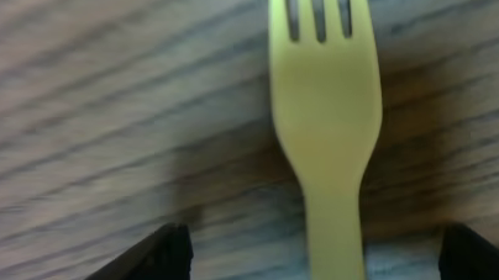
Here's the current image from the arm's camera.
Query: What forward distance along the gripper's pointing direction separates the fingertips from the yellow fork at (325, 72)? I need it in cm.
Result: 1.8cm
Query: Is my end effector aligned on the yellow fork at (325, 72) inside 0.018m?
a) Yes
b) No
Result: b)
